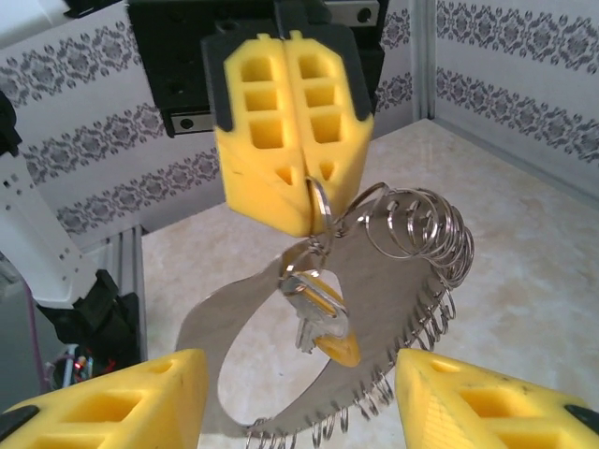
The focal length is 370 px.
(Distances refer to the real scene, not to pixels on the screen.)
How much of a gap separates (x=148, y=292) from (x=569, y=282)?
646mm

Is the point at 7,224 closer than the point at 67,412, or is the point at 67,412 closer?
the point at 67,412

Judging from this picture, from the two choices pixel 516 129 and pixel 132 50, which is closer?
pixel 132 50

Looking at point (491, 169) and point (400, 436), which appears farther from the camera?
point (491, 169)

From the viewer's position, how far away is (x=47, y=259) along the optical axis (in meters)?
0.412

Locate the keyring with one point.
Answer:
(398,299)

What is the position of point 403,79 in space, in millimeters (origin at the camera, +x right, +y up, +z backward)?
(244, 348, -857)

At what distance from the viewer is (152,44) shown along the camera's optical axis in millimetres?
135

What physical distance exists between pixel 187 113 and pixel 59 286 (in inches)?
14.71

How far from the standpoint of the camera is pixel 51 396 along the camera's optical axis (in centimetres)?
6.8

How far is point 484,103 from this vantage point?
29.01 inches

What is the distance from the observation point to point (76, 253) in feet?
1.488

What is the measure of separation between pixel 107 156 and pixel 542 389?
2.594 feet

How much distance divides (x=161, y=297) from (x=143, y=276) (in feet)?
0.266

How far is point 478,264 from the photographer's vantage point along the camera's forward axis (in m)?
0.531

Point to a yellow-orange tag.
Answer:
[341,349]

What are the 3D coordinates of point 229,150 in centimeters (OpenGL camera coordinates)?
(-2.1, 2.3, -10.9)

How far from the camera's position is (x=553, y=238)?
0.534 m

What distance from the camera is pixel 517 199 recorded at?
60.9 cm
